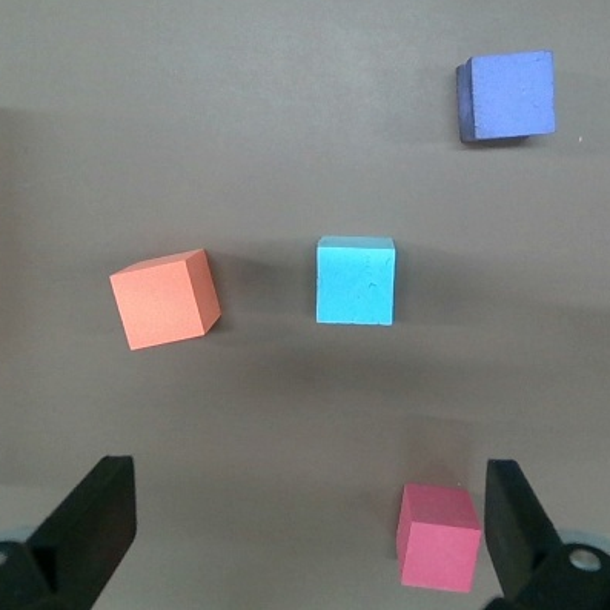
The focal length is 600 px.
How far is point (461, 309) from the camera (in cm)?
51.4
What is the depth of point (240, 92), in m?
0.483
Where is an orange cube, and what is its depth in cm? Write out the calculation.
Location: (166, 300)
Endpoints: (119, 312), (214, 288)
Size in the image = sqrt((214 - 119)**2 + (312 - 288)**2) = 98 px
Real size ~ 7.7 cm
Distance from the camera = focal length * real size / size in the image = 600 * 7.7 / 98 = 47.1 cm
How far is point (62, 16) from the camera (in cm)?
47.2
